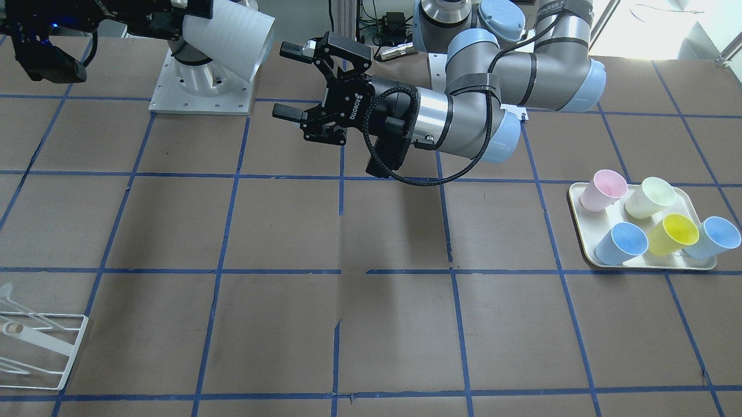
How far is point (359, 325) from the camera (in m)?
0.799
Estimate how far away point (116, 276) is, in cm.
82.7
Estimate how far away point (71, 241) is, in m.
0.858
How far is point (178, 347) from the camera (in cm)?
76.2
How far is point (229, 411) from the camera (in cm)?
71.3
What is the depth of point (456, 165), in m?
1.001
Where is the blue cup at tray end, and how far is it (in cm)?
(717, 234), 87.9 cm
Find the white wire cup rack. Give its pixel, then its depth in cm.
(34, 337), 65.2 cm
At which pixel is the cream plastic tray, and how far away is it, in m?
(610, 237), 0.846 m
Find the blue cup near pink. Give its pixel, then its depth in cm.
(625, 240), 87.4 cm
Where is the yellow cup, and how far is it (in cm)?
(675, 231), 88.4 cm
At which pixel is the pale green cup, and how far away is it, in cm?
(654, 194), 93.1 cm
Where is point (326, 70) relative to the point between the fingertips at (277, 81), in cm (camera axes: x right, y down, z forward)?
6.3, -0.4, -2.8
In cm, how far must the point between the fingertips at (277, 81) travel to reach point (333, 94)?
7.1
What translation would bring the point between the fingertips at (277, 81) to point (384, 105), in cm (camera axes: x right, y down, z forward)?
13.3, 3.2, -0.8
